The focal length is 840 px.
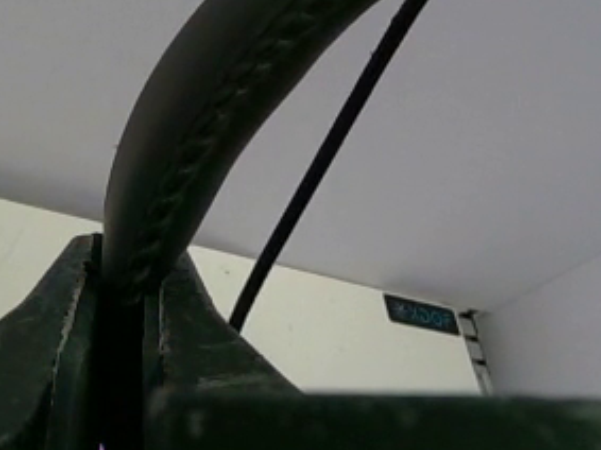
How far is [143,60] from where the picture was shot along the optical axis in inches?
23.21

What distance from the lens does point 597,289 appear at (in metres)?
0.955

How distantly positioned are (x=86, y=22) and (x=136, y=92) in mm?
81

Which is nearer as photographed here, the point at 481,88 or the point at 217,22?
the point at 217,22

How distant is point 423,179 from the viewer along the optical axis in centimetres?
78.1

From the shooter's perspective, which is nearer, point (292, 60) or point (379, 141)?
point (292, 60)

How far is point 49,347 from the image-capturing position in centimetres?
9.2

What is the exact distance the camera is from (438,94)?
0.682m

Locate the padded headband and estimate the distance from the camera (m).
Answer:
(221, 77), 0.106 m

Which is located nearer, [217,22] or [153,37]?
[217,22]

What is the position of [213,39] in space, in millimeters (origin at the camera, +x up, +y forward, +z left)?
(25, 110, 12)

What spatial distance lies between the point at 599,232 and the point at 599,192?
0.082m

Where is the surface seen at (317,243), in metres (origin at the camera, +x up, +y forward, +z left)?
(-0.017, 0.846, -0.015)

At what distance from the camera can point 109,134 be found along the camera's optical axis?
2.139ft

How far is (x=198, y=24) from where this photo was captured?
115 millimetres

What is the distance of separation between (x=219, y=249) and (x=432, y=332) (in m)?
0.275

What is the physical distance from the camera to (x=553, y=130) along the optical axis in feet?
2.469

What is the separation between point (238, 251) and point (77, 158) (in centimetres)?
21.9
